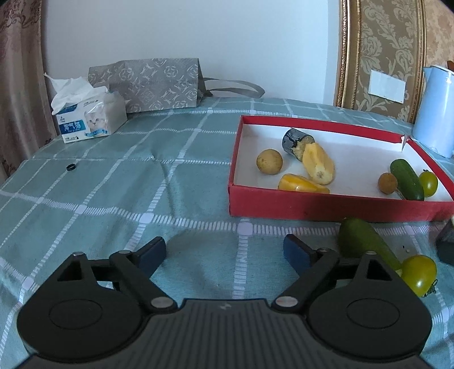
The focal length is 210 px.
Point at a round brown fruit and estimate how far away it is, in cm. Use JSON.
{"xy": [269, 161], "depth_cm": 22.4}
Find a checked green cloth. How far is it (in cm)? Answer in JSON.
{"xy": [142, 184], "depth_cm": 22.8}
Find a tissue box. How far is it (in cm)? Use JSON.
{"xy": [88, 116], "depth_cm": 32.7}
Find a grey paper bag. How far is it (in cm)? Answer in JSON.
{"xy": [153, 85], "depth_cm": 42.6}
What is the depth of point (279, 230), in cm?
17.5
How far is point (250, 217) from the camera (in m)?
0.186
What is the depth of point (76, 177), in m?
0.247
